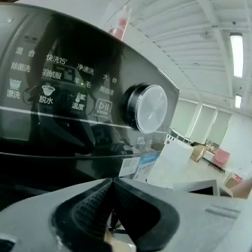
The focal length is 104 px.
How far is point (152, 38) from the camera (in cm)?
204.9
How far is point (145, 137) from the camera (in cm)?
16.2
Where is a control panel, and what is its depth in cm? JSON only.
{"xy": [49, 91], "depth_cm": 7.6}
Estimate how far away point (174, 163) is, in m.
2.738
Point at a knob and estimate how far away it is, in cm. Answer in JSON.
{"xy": [145, 109], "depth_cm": 11.9}
